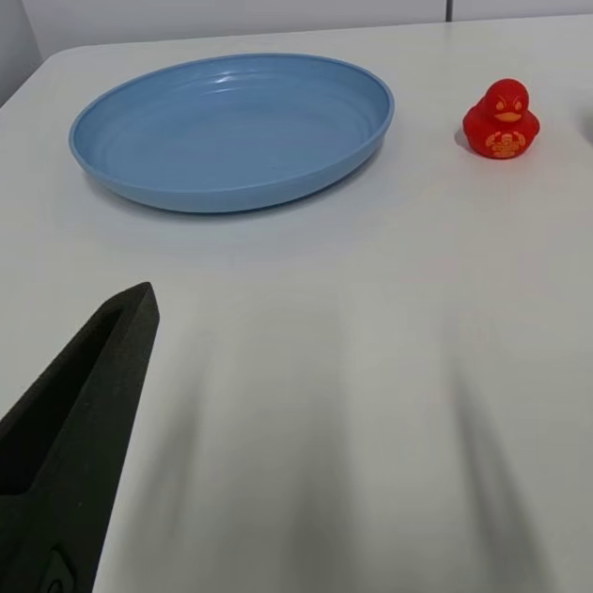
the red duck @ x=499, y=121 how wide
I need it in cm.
3.9 centimeters
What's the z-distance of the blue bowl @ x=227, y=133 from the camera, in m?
0.410 meters
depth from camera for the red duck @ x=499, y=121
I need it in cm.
35.8 centimeters
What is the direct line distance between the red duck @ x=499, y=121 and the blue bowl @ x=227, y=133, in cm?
17.9 centimeters
